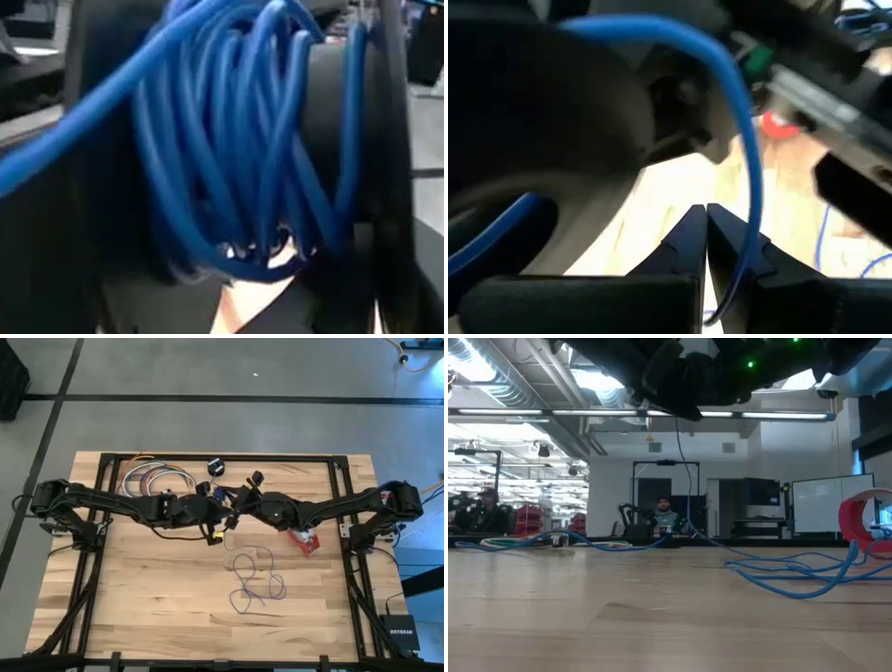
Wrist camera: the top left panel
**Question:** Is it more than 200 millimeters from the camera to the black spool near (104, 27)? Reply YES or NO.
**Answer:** NO

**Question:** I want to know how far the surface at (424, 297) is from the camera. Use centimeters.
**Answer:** 6.7 centimeters

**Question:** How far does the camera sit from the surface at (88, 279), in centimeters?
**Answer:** 9.1 centimeters

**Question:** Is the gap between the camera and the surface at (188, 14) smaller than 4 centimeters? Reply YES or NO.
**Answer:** NO

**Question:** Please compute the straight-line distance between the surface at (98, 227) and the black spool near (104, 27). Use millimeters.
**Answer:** 33 millimeters

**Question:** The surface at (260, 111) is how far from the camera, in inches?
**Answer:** 3.9 inches

